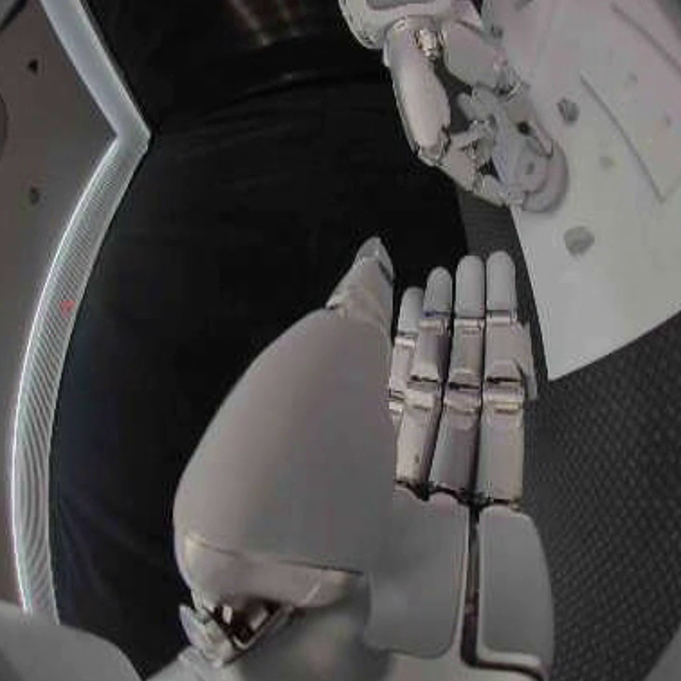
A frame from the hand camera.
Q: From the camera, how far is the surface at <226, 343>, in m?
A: roughly 0.752 m
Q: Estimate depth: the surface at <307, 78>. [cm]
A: roughly 115.6 cm
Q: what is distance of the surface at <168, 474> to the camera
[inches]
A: roughly 24.9 in
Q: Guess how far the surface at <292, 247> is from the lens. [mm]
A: roughly 838 mm
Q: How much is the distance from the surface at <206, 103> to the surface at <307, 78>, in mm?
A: roughly 748 mm
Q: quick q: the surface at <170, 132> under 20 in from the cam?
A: no
